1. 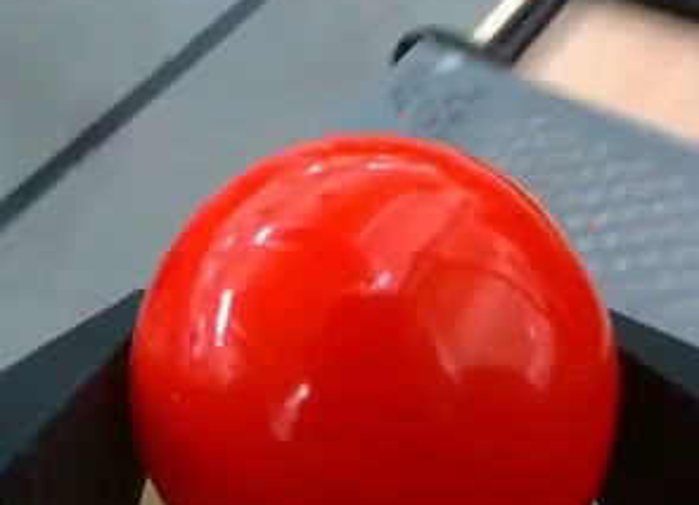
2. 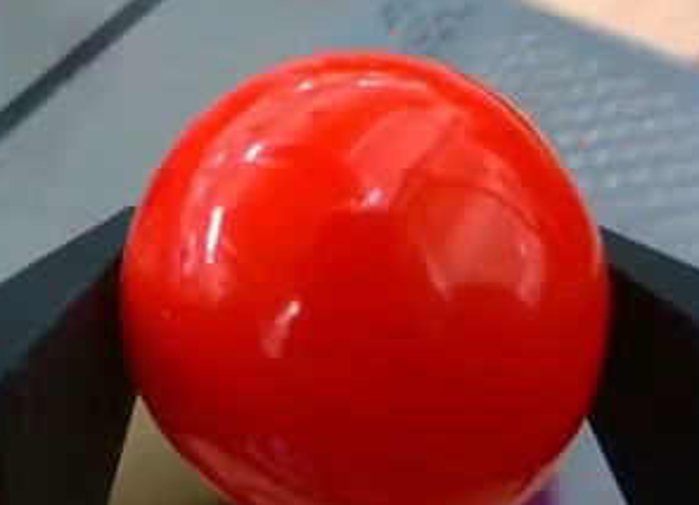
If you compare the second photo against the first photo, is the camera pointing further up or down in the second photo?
Down
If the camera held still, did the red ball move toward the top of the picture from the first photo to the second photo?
Yes
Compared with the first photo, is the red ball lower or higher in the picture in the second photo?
Higher
